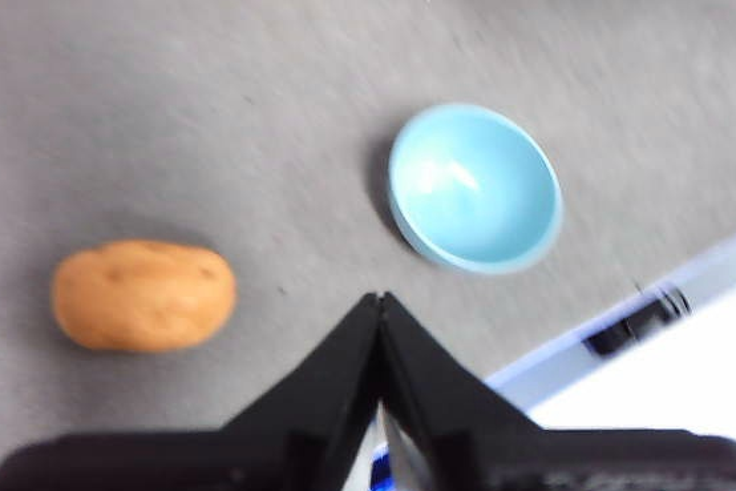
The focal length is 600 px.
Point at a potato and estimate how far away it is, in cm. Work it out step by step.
Pixel: (144, 294)
Endpoints: (144, 240), (144, 351)
Size in the image = 351 - 240 = 111 px
True size ≈ 5.9 cm
Depth = focal length · true size / size in the image = 600 · 5.9 / 111 = 31.9 cm
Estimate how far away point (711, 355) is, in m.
0.45
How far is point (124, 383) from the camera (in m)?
0.34
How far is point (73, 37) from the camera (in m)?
0.42
